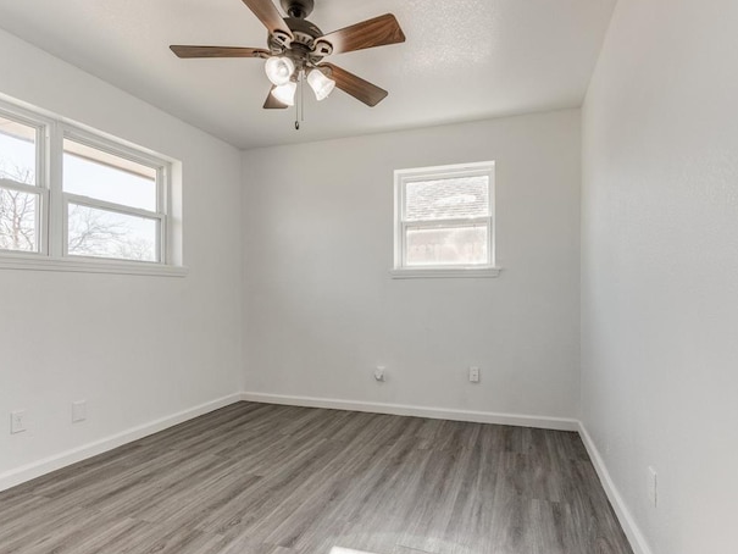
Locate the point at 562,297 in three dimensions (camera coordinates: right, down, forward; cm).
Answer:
(156, 16, 336)

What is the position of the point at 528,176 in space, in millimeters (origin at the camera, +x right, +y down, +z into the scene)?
(1319, -828, 3468)

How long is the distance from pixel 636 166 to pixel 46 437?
11.5ft

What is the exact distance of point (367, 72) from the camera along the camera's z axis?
2.79 metres

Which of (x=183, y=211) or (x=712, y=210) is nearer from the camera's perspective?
(x=712, y=210)

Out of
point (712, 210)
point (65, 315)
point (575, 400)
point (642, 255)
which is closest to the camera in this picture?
point (712, 210)

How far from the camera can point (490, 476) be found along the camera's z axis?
2.48m

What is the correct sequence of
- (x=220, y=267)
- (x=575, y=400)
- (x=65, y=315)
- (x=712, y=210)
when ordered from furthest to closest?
(x=220, y=267)
(x=575, y=400)
(x=65, y=315)
(x=712, y=210)

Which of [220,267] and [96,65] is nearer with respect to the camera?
[96,65]

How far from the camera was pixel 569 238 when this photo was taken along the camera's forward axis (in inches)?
132

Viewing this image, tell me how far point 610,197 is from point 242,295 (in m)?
3.42

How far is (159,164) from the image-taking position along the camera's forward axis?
11.7 feet

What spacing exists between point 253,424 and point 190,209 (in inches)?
76.0

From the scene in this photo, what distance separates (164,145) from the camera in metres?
3.47

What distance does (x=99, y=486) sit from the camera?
2.38m

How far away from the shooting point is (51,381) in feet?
8.61

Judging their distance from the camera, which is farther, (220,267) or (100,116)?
(220,267)

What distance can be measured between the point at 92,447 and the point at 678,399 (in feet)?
10.8

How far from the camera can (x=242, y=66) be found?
273 cm

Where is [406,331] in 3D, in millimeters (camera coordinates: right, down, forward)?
(342, 490, 3783)

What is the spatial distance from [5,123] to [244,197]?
6.73ft

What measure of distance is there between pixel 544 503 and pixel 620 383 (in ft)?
2.40

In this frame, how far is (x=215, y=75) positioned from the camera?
9.35ft
